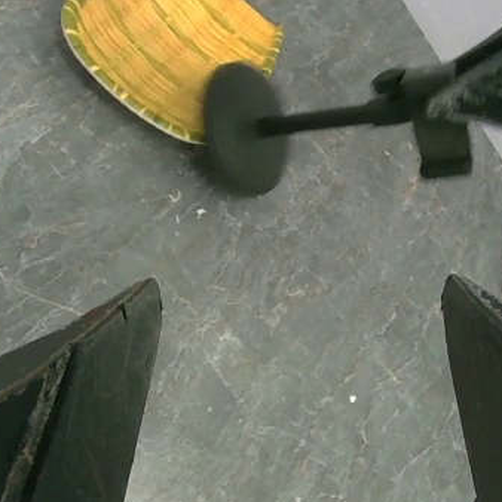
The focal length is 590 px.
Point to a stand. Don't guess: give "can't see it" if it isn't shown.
245,131

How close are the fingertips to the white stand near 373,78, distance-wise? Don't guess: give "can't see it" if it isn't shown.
can't see it

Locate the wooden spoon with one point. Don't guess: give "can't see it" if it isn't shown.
can't see it

